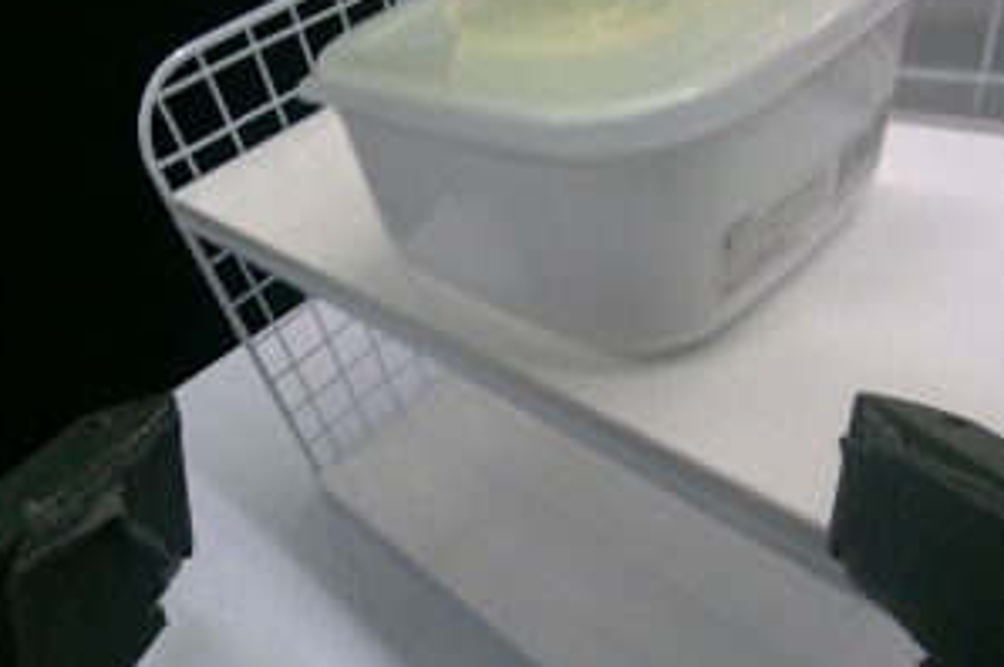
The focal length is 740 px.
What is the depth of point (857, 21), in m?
0.144
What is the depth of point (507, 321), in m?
0.192
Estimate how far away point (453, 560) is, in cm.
37.0
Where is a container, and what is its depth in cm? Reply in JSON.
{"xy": [618, 129], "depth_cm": 12.8}
